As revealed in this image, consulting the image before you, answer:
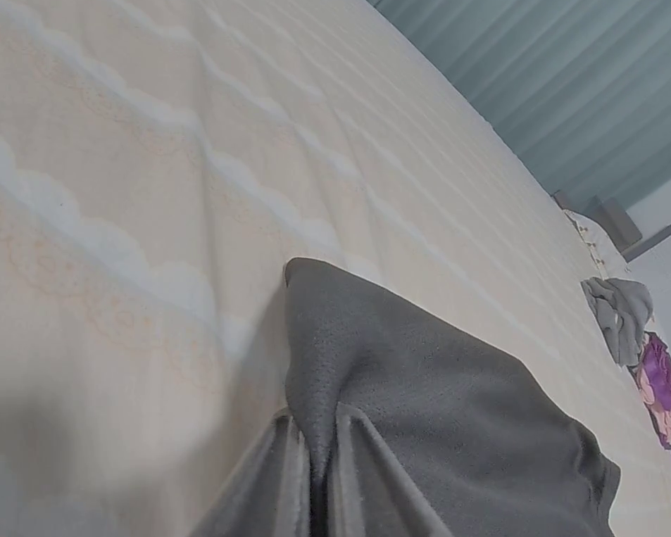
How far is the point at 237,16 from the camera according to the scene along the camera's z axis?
10.46 inches

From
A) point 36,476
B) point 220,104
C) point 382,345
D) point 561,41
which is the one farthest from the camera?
point 561,41

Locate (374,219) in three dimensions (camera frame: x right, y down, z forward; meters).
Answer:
(0.026, -0.032, 0.238)

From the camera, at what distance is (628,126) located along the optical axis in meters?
1.39

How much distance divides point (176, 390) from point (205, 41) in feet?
0.73

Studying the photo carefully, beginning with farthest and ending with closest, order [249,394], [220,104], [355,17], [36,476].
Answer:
[355,17] → [220,104] → [249,394] → [36,476]

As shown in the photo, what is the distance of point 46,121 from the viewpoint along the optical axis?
0.11 m

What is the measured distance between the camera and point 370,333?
139mm

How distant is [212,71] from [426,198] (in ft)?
0.69

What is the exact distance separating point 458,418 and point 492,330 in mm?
144

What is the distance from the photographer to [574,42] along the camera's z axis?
120.0 cm

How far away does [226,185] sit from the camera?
0.16 meters

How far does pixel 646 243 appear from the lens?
1.45 meters

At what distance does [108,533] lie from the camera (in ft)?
0.24

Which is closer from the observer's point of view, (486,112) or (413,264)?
(413,264)

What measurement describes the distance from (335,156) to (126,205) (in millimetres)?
158

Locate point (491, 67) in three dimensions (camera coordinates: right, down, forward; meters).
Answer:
(0.676, -0.843, 1.350)

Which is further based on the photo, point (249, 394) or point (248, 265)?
point (248, 265)

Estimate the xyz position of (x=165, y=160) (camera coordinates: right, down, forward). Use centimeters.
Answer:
(-7.2, -4.5, 14.1)

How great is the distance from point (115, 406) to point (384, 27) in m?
1.11

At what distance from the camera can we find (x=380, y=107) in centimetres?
37.7

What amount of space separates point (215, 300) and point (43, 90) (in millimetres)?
112

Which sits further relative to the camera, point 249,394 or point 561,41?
point 561,41
